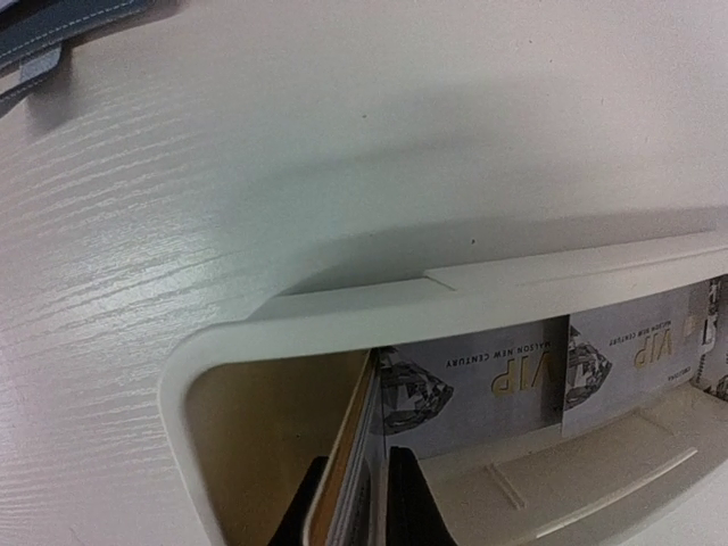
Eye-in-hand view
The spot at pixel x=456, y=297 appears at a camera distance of 0.066 metres.
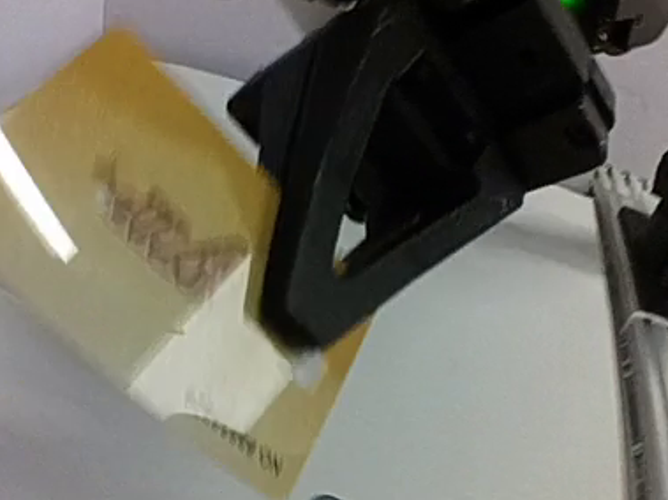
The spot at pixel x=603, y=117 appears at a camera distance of 0.147 metres.
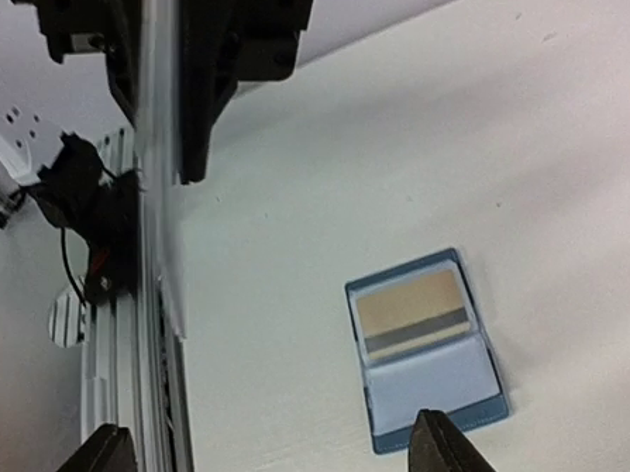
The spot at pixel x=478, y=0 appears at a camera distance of 0.603 metres.
